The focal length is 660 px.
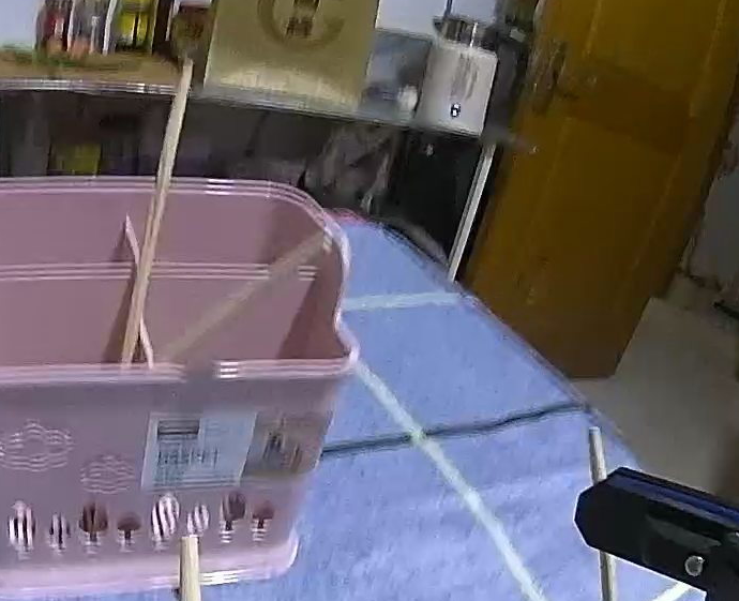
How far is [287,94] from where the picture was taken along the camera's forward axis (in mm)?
1215

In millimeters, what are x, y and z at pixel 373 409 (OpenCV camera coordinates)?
(2, 66, 401)

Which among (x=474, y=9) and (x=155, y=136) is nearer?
(x=155, y=136)

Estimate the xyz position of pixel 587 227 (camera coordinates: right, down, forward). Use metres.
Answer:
(0.619, -0.227, 1.791)

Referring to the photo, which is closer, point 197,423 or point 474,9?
point 197,423

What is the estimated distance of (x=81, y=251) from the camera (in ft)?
0.85

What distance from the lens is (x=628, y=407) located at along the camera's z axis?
7.010 feet

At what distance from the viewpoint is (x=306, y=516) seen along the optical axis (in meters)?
0.31

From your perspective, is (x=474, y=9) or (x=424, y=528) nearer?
(x=424, y=528)

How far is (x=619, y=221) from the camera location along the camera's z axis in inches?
72.83

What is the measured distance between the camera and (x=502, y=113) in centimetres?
144.1

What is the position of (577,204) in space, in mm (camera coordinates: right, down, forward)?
(570, -280, 1722)

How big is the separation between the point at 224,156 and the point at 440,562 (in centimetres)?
140.5

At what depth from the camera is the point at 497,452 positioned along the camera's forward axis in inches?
15.71

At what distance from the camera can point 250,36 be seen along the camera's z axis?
3.706 ft

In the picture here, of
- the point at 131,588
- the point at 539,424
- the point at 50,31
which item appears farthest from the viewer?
the point at 50,31

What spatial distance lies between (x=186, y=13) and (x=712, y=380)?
2.50m

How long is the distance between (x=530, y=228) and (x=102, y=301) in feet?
5.11

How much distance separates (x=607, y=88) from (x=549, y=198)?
34.4 cm

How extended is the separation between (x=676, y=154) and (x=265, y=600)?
77.03 inches

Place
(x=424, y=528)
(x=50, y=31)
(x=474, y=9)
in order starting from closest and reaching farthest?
(x=424, y=528)
(x=50, y=31)
(x=474, y=9)

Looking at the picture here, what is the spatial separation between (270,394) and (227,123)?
143.4 centimetres

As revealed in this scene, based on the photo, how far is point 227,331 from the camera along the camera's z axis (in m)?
0.25
